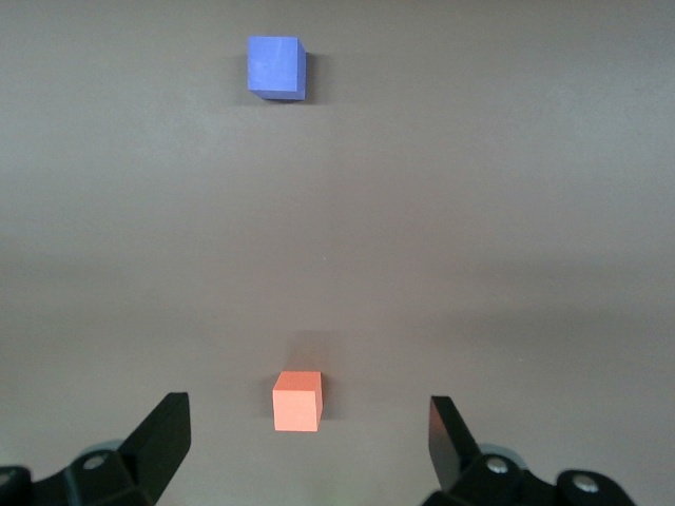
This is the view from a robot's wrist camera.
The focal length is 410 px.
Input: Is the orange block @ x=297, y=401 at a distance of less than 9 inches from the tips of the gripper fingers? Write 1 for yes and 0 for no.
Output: 0
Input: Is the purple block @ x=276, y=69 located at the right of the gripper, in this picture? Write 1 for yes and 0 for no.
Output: 0
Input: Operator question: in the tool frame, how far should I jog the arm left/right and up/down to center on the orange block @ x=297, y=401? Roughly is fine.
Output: Move the gripper 2 inches left and 7 inches down.
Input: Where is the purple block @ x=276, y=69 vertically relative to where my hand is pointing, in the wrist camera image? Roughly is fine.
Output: Estimate: 9 inches up.
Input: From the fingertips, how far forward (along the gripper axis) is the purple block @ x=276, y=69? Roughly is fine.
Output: Estimated 14 inches.
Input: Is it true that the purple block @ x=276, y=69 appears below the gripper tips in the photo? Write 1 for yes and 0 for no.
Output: 0.
